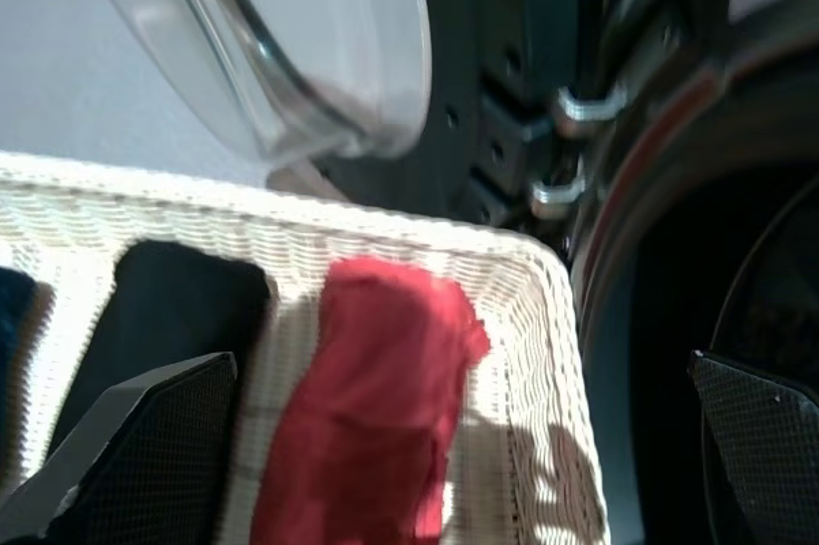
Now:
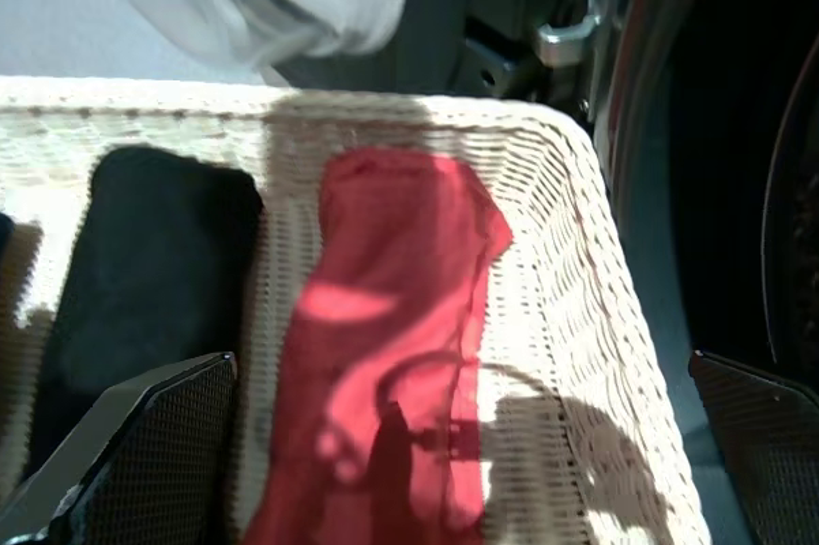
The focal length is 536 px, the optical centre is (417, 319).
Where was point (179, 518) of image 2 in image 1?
on the gripper
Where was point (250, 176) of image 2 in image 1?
[262, 272]
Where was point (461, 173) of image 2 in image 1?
[451, 288]
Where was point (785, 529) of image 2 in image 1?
on the gripper
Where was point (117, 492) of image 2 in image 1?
on the gripper
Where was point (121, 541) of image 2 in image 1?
on the gripper
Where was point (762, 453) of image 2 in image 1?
on the gripper
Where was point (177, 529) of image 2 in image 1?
on the gripper
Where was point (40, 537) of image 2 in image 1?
on the gripper
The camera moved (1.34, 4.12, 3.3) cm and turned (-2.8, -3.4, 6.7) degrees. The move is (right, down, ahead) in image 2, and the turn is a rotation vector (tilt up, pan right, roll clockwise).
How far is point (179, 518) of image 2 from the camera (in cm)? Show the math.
Match in image 1: it moves with the camera, so can't triangulate
Depth: about 8.3 cm
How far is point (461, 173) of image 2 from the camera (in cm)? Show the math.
Match in image 1: (451, 288)
Lens distortion: small
Corrected for the turn = (451, 288) rotated by (2.8, 3.4, -6.7) degrees = (478, 256)
Shift in y = 256 - 173 = 83 px
Pixels from centre = 256 - 319 = -63 px
Depth = (focal length * move down - pixels from centre * move ahead) / shift = (536 * 4.12 - (-63) * 3.3) / 83 = (2208.32 - (-207.9)) / 83 = 2416.22 / 83 = 29.1 cm
